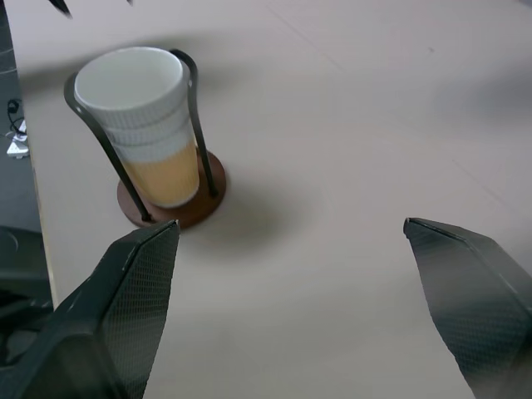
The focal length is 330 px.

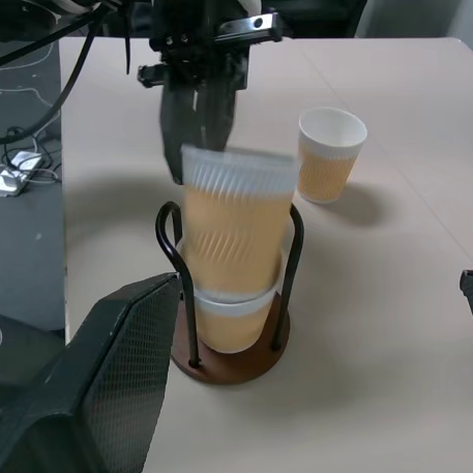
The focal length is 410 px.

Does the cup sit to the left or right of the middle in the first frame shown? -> left
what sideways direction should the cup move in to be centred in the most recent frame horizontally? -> left
